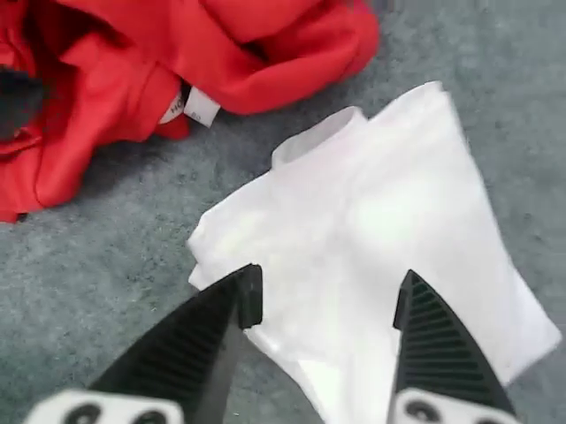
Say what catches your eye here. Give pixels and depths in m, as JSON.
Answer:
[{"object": "white label", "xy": [189, 106], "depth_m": 0.182}]

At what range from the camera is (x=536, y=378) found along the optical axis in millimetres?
235

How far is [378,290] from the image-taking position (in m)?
0.210

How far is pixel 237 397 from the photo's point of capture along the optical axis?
0.727ft

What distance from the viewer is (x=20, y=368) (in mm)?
209

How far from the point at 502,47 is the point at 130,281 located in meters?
0.232

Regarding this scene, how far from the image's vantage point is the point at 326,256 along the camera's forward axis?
0.677 feet

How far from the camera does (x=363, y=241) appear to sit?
0.201 m

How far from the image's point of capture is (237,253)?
20.1 cm

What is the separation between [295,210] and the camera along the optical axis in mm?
198

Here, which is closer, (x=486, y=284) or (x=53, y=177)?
(x=53, y=177)

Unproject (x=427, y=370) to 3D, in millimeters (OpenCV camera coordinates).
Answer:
(29, 34, 86)

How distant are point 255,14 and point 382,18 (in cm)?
8.0

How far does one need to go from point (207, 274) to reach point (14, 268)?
0.098 metres

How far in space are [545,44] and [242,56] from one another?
165 millimetres

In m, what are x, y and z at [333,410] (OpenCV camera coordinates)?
(0.024, 0.112, 0.226)

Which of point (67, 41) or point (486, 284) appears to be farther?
point (486, 284)

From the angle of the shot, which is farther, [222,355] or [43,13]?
[43,13]
